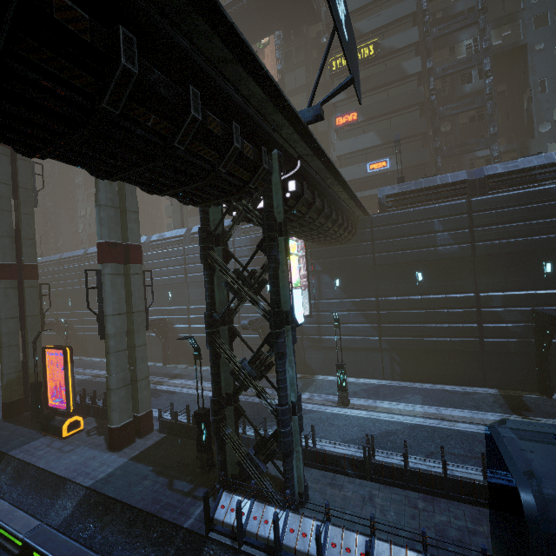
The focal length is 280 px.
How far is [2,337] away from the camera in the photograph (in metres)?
18.1

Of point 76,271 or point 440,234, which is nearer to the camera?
point 440,234

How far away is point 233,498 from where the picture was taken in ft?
29.5

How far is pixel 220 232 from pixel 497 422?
15.7m

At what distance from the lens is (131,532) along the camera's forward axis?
9.47 meters

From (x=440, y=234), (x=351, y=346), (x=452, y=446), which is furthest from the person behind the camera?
(x=351, y=346)

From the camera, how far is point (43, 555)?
8.72m

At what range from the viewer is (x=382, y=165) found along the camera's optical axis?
2867 centimetres

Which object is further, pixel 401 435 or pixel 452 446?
pixel 401 435

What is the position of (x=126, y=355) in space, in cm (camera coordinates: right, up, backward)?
(-771, -395, -1413)

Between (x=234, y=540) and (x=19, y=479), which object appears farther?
(x=19, y=479)

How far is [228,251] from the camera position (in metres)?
10.6

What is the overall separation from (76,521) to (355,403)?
13831mm

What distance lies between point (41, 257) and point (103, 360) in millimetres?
23493

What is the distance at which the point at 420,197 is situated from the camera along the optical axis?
1917 centimetres

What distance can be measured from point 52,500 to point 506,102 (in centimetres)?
4813

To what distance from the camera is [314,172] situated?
37.0ft

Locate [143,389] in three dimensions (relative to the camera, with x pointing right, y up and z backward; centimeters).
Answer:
(-715, -595, -1481)

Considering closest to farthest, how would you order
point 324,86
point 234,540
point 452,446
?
1. point 234,540
2. point 452,446
3. point 324,86

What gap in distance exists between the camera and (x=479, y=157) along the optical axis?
91.7 feet

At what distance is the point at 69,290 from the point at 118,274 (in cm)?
3022

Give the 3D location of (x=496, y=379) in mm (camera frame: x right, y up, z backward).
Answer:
(13570, -6286, -17266)

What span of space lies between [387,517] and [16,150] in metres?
13.3
